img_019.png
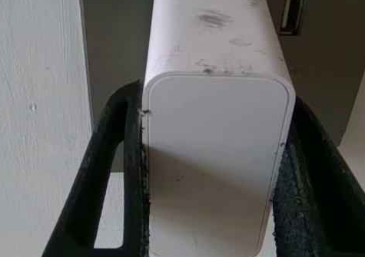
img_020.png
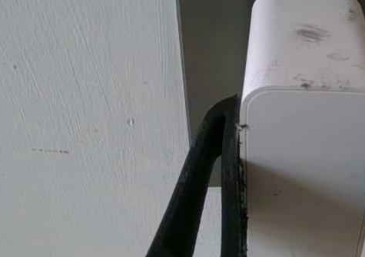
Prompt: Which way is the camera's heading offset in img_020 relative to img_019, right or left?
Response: left

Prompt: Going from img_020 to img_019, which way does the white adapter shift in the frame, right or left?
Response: left

